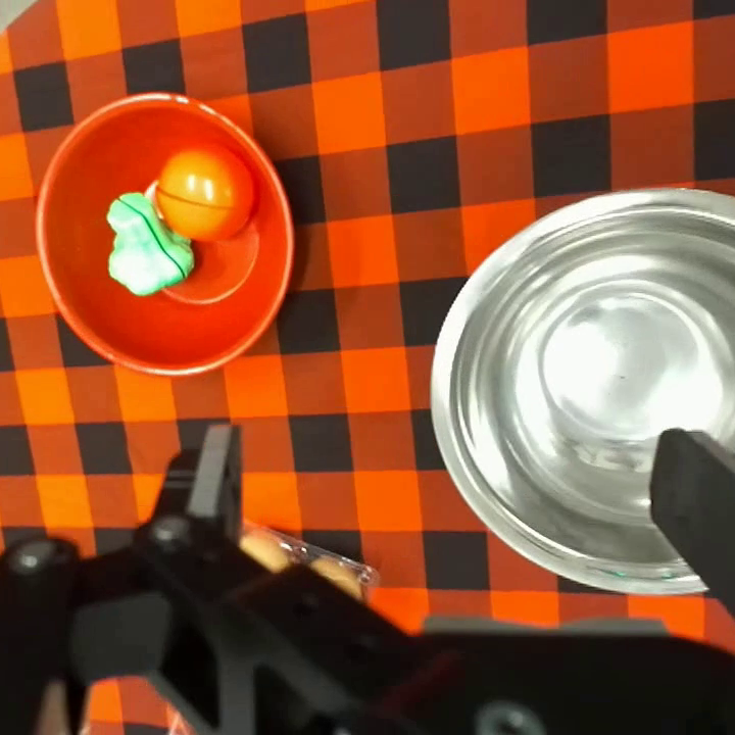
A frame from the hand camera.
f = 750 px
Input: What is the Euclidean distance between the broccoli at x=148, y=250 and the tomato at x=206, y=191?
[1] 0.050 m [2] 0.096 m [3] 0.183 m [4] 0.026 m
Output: [1] 0.050 m
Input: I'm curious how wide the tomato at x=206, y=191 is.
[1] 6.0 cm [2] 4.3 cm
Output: [1] 6.0 cm
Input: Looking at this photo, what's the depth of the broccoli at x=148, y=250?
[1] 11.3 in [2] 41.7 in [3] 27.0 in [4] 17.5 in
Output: [4] 17.5 in
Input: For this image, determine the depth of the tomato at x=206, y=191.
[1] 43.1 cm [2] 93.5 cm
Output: [1] 43.1 cm
